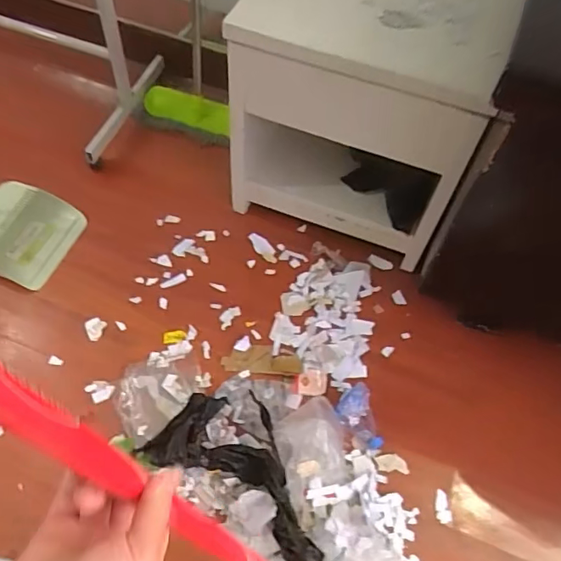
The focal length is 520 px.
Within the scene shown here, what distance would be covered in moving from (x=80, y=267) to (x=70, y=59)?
825mm

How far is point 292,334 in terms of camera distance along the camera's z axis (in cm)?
128.7

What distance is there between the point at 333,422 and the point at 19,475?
0.69 meters

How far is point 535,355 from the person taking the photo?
1228mm

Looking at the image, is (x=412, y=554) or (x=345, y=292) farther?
(x=345, y=292)

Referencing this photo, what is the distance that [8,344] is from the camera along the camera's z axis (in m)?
1.25

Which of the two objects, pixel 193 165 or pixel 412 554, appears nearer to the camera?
pixel 412 554

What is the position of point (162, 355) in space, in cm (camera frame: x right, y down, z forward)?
(-28.7, 18.3, 124.1)

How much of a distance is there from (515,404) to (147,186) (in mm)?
1153

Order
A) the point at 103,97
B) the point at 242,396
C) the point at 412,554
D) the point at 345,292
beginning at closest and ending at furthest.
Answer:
the point at 412,554 < the point at 242,396 < the point at 345,292 < the point at 103,97

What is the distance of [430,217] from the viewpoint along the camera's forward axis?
1.24 metres

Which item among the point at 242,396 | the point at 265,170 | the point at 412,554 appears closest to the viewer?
the point at 412,554

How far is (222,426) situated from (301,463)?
211 millimetres

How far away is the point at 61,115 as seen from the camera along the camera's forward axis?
1512 mm

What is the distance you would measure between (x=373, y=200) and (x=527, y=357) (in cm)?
53.9

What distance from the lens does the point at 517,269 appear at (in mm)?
1190

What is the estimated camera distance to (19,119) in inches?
55.53

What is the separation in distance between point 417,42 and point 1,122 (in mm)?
1050

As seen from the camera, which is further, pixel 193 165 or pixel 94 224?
pixel 193 165

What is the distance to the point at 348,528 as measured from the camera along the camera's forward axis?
971 millimetres

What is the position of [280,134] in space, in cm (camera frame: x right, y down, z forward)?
(-0.1, -38.4, 142.1)

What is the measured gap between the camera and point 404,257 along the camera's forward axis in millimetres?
1375

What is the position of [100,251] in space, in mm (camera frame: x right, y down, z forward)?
(-497, -76, 1432)
